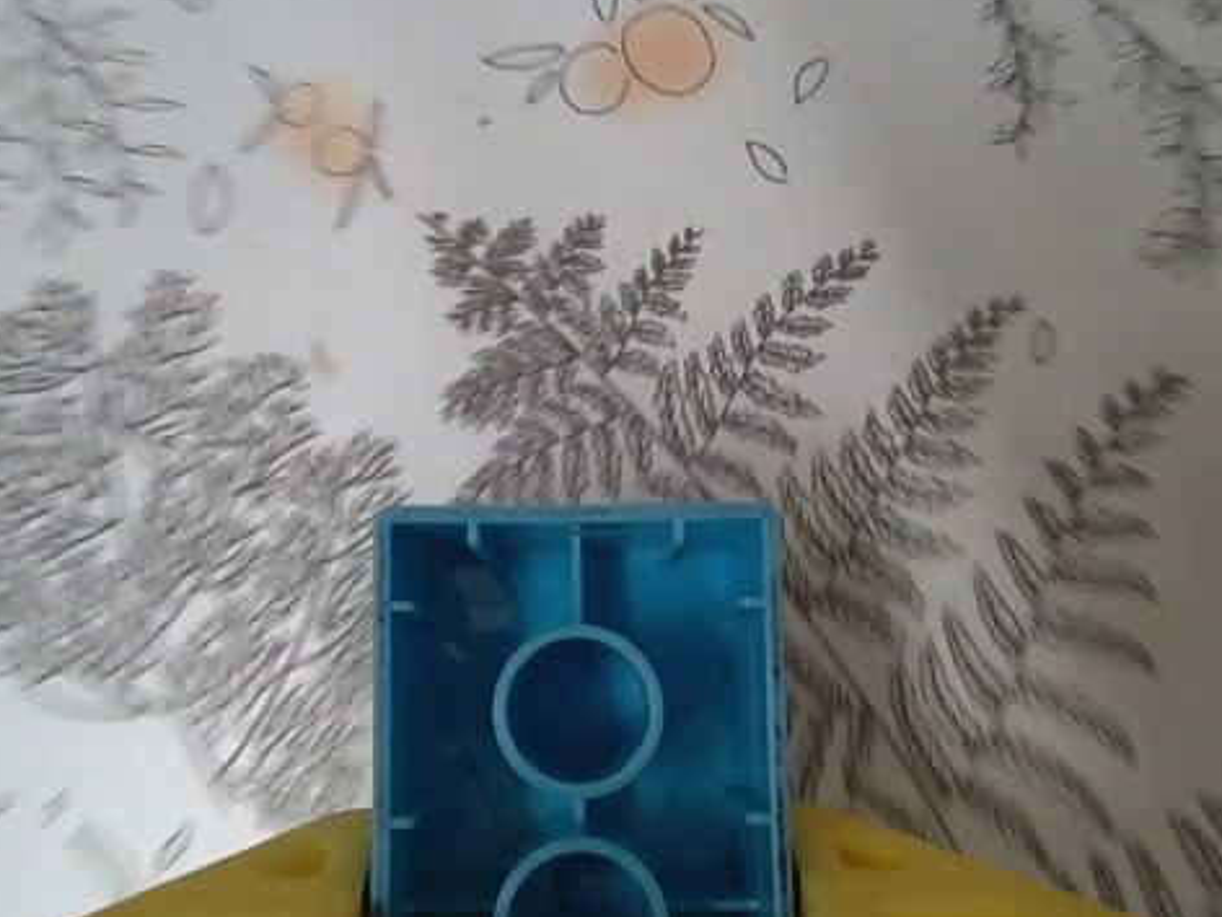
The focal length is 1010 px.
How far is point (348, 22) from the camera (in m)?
0.132
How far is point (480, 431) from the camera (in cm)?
12.1
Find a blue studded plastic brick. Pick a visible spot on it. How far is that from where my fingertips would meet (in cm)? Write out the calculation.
Where the fingertips would meet: pixel (579, 861), depth: about 9.3 cm
Blue studded plastic brick: pixel (586, 915), depth: about 8.2 cm
Forward = object depth - fingertip depth = 8.2 - 9.3 = -1.1 cm
Right of the fingertips: about 0.0 cm
Down from the fingertips: about 0.0 cm
Straight-line distance = sqrt(forward^2 + right^2 + down^2) = sqrt((-1.1)^2 + 0.0^2 + 0.0^2) = 1.1 cm
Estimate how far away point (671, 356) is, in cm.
12.0
